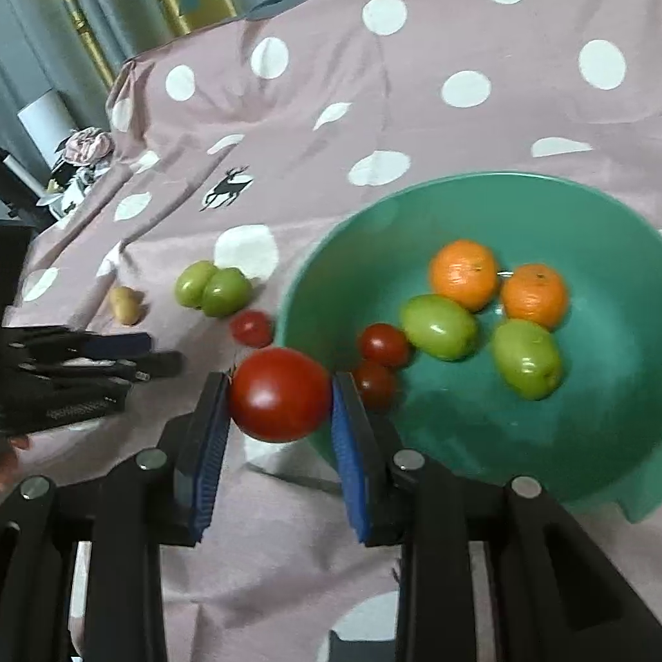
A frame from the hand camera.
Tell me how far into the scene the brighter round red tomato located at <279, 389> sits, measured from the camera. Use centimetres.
approximately 10.6 centimetres
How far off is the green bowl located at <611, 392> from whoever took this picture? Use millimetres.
approximately 154 millimetres
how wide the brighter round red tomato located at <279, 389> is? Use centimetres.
approximately 3.0 centimetres
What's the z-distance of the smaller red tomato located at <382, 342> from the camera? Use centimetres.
approximately 22.4 centimetres
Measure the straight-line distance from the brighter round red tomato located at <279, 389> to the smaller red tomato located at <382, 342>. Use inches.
approximately 5.2 inches
